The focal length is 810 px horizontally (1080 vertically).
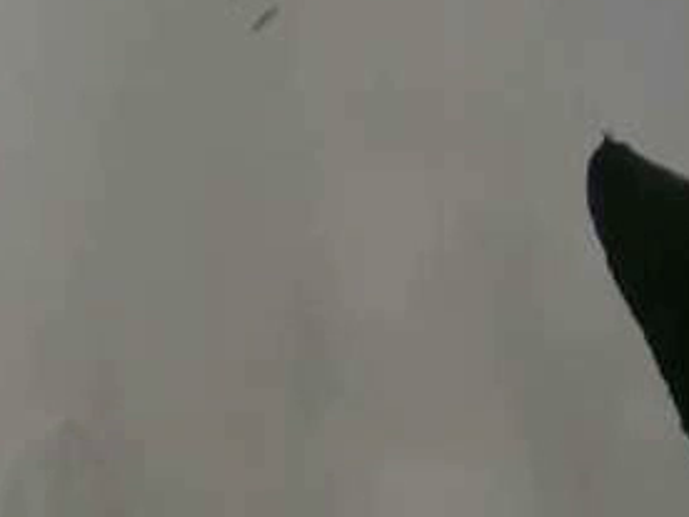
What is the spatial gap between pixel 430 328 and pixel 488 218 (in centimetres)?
4.7

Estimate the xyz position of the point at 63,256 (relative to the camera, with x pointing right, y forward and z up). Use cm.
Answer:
(-12.6, 34.7, 0.0)

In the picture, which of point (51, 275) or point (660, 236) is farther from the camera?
point (51, 275)

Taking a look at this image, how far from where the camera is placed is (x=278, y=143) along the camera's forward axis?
361 millimetres

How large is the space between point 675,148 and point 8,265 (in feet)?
1.029

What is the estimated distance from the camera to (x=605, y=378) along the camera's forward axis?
438 mm

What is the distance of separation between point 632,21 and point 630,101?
28 mm

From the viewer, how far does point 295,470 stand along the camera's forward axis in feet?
1.328

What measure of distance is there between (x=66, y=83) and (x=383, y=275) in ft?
0.526

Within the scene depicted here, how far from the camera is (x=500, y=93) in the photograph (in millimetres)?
384

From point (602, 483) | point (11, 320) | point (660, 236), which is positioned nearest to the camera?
point (660, 236)

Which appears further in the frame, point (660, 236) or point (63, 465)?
point (63, 465)

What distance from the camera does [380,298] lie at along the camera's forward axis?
394mm

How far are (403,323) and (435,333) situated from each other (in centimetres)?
1.7

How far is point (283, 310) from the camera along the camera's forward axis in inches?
15.03

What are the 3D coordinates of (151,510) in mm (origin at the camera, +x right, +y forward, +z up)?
(-95, 389, -91)

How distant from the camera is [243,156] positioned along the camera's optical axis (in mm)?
358

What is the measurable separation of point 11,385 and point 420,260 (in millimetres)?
195

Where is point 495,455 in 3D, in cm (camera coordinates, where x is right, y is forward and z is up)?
(7.1, 43.2, -7.3)

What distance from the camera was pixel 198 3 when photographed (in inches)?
13.24

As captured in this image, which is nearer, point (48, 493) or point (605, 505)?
point (48, 493)

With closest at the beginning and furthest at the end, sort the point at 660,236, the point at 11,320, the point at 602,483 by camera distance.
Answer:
1. the point at 660,236
2. the point at 11,320
3. the point at 602,483

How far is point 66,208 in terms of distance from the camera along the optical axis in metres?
0.342
